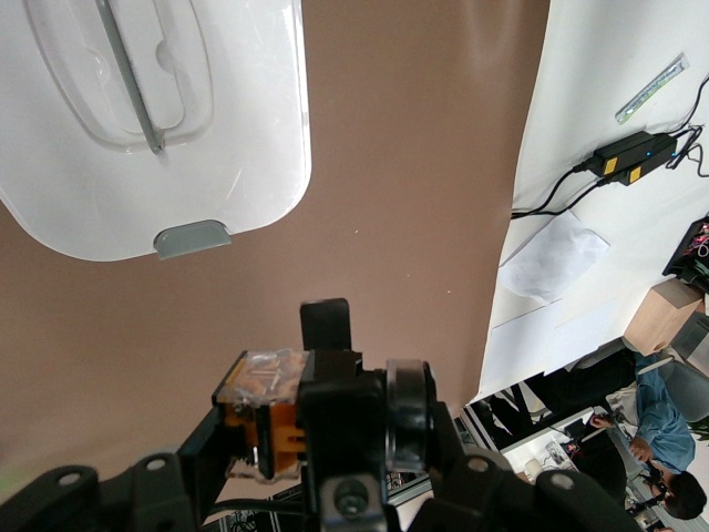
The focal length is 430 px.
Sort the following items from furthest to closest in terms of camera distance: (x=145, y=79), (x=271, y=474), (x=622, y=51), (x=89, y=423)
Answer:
(x=89, y=423)
(x=622, y=51)
(x=145, y=79)
(x=271, y=474)

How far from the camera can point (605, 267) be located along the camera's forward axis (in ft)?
3.478

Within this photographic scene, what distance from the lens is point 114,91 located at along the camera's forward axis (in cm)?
29.0

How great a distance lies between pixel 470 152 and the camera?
2.104 ft

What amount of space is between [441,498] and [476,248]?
2.443ft

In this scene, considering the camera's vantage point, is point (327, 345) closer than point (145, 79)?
Yes

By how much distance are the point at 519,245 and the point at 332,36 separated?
0.563m

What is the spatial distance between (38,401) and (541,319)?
3.519 ft

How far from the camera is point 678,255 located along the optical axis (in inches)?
45.94

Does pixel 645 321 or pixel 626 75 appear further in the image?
pixel 645 321

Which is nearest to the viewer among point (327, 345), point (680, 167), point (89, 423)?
point (327, 345)

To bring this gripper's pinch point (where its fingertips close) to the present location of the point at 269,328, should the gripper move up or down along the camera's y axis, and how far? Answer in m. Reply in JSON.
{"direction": "down", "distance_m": 0.037}

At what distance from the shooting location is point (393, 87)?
0.527 m

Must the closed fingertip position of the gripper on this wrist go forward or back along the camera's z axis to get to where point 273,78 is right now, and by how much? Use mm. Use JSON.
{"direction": "forward", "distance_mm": 157}

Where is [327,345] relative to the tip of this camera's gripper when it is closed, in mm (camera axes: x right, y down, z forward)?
(-6, -22, 69)

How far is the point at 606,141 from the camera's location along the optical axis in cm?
74.7

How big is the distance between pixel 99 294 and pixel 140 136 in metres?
0.333

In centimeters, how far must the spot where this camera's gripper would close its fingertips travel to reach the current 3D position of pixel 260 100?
26.2

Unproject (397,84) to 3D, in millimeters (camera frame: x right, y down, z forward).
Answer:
(48, -229, 528)

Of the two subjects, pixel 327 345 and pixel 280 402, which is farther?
pixel 327 345

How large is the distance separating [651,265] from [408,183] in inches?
35.24

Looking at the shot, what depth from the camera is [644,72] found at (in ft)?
2.205

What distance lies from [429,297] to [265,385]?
2.398 ft

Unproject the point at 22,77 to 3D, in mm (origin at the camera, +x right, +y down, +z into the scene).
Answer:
(-210, -121, 268)

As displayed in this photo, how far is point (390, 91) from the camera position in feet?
1.740

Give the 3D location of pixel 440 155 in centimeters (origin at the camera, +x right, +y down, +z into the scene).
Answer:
(12.0, -16.7, 62.5)

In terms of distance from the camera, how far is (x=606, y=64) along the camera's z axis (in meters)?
0.633
